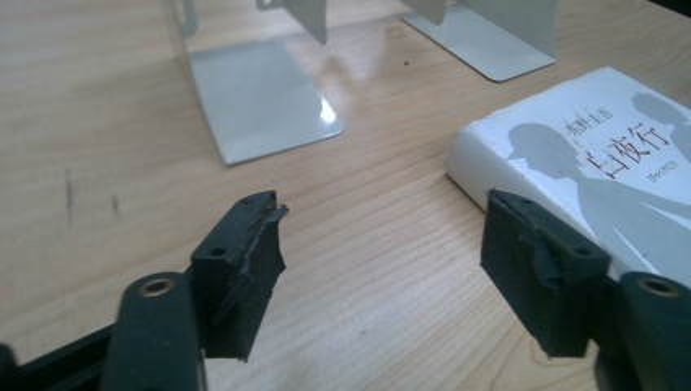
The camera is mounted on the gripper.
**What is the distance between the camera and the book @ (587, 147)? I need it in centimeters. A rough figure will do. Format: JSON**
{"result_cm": 19}

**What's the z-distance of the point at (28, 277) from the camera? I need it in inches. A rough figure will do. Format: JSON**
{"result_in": 6}

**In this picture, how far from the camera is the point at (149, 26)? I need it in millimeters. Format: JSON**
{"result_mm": 309}

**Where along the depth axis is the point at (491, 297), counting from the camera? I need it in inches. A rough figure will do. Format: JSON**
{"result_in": 7}

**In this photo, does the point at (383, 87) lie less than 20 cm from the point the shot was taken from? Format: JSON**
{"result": false}

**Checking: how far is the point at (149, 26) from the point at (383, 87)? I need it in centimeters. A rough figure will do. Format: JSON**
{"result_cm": 21}

